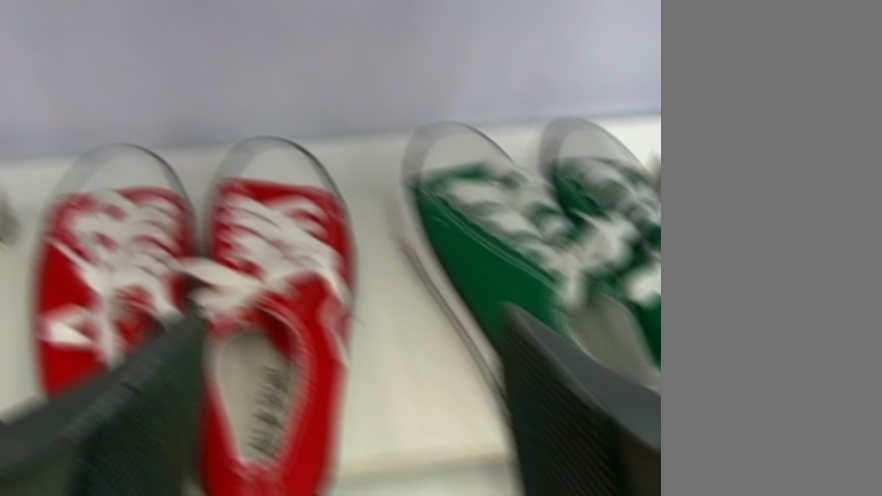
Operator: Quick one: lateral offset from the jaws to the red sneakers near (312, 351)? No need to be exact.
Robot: left: 22 millimeters
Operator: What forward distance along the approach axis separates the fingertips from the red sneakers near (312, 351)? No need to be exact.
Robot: 97 millimeters
